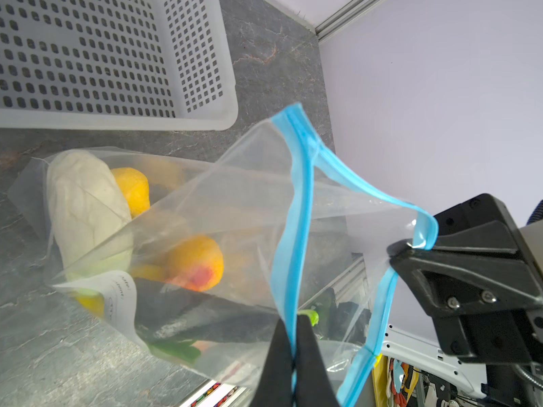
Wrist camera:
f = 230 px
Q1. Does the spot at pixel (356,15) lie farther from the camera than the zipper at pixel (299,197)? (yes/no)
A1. yes

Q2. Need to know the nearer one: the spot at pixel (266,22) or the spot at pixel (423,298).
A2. the spot at pixel (423,298)

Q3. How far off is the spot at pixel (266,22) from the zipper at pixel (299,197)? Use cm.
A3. 64.0 centimetres

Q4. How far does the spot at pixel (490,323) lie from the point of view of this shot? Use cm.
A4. 14.1 centimetres

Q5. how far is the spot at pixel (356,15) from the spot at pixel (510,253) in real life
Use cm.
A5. 77.9 centimetres

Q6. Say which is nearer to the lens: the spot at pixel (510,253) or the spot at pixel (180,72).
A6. the spot at pixel (510,253)

